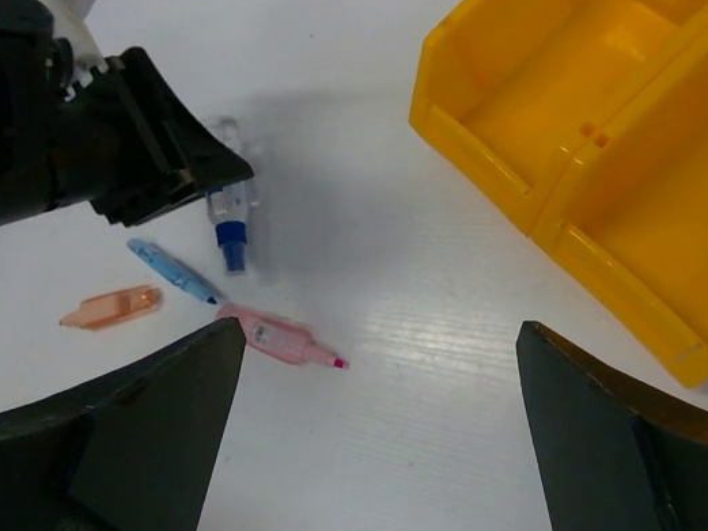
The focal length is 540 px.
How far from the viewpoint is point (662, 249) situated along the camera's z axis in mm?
301

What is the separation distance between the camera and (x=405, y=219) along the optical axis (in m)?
0.38

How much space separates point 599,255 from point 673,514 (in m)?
0.24

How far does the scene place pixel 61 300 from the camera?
1.717ft

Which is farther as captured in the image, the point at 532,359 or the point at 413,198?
the point at 413,198

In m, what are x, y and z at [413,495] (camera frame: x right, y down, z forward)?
(0.038, 0.146, 0.336)

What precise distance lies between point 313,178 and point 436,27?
156 mm

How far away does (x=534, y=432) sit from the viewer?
13.0 centimetres

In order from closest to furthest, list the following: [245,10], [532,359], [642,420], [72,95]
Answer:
[642,420] < [532,359] < [72,95] < [245,10]

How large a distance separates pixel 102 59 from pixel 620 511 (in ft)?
1.15

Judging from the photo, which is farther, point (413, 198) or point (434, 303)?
point (413, 198)

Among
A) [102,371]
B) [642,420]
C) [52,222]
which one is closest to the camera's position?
[642,420]

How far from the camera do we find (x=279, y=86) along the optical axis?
0.47 m

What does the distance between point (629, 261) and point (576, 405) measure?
0.806 feet

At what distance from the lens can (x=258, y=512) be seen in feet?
1.25

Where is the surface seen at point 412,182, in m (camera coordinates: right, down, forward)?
(0.043, -0.060, 0.388)

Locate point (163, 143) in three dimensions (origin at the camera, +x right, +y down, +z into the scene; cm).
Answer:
(-11.6, -7.5, 33.7)

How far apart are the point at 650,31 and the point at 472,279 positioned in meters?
0.20

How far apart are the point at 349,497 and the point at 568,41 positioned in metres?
0.34

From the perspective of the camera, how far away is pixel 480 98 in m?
0.37

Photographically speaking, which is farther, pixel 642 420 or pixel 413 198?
pixel 413 198

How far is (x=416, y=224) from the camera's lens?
378 millimetres

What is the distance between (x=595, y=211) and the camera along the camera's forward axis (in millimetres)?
306
